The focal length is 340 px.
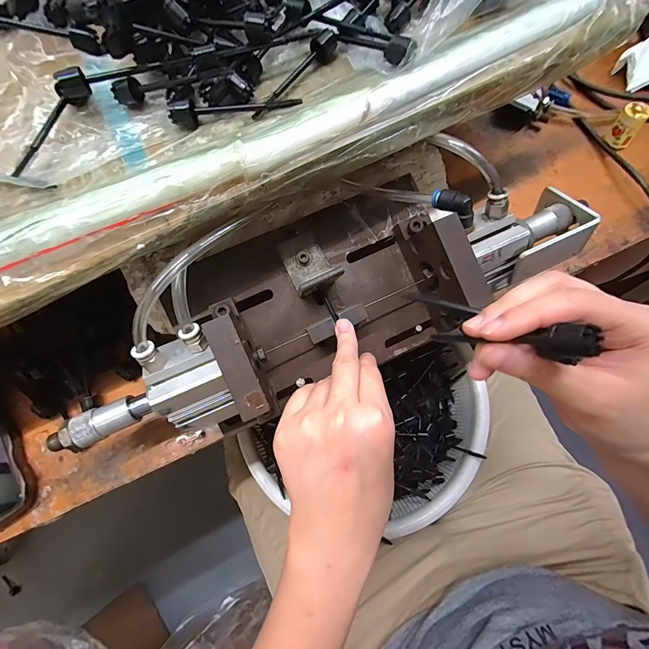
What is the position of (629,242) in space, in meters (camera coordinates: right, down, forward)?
(0.323, -0.087, 0.355)

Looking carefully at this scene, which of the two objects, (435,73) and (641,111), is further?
(641,111)

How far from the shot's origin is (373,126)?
222 mm

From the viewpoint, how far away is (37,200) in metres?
0.213

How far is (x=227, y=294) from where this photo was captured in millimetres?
288

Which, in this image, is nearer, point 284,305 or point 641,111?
point 284,305

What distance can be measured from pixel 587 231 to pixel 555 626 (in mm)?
307

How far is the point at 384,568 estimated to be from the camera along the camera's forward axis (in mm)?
396

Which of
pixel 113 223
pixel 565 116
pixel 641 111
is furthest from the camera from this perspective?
pixel 565 116

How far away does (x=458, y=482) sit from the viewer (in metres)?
0.449

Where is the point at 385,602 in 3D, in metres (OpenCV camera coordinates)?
(0.069, 0.312, 0.376)

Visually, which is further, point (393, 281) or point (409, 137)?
point (393, 281)

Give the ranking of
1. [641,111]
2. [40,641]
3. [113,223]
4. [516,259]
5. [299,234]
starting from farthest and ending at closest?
[40,641], [641,111], [299,234], [516,259], [113,223]

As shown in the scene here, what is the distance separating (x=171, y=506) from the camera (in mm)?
1060

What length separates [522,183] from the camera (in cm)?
37.1

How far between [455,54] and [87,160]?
10.03 inches

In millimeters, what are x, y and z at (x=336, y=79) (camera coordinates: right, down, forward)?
(9, -176, 241)

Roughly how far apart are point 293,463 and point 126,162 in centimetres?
22.0

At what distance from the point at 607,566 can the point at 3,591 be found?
1.316 meters

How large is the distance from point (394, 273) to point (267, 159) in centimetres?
15.0

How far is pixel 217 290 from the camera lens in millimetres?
288

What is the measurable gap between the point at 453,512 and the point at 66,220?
1.621ft

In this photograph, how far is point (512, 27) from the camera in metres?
0.234
